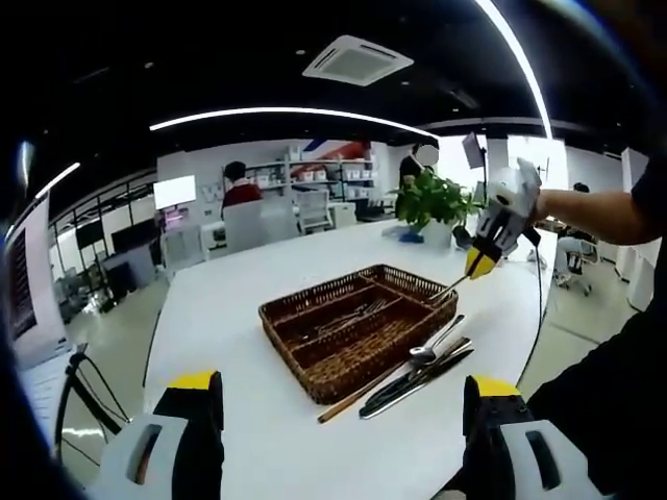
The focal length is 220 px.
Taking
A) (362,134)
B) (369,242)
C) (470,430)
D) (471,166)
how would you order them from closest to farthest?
(470,430), (369,242), (471,166), (362,134)

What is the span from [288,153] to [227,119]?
1.68m

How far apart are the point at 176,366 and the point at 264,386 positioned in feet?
0.69

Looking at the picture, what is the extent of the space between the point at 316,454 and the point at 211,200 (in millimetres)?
5114

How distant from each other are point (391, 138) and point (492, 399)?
6.25 m

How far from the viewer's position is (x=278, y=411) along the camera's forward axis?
9.84 inches

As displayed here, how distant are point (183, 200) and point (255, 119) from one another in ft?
8.17

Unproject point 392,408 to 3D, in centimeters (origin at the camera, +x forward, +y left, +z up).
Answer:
(24.9, -6.2, -18.7)

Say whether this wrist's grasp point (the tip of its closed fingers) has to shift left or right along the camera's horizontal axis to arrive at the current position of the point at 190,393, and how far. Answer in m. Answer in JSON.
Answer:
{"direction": "left", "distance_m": 0.065}

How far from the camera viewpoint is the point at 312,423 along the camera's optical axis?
0.23 metres

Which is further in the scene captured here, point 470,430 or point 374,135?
point 374,135

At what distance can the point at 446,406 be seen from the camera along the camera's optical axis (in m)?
0.23

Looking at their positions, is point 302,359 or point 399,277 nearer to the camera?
point 302,359

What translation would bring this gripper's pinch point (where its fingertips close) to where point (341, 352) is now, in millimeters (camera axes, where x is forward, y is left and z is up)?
(233, 5, -91)

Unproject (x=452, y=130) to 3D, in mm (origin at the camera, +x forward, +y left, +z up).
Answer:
(3703, -2339, 3039)

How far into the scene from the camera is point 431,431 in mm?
204

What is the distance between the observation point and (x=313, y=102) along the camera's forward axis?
2.97 meters

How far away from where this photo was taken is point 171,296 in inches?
24.23

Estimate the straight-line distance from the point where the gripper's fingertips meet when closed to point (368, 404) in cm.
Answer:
19.0

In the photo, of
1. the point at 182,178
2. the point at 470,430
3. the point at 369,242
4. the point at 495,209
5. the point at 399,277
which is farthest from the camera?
the point at 182,178

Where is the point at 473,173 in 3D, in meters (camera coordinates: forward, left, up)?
(3.689, -2.641, 1.987)

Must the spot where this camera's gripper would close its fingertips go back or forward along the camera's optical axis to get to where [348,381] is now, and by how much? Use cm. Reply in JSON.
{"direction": "forward", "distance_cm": 14.7}

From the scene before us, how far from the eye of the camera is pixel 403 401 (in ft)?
0.84

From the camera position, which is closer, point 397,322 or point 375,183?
point 397,322

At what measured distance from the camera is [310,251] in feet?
3.18

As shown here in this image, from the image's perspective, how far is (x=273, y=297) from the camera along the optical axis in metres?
0.58

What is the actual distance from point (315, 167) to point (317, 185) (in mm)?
467
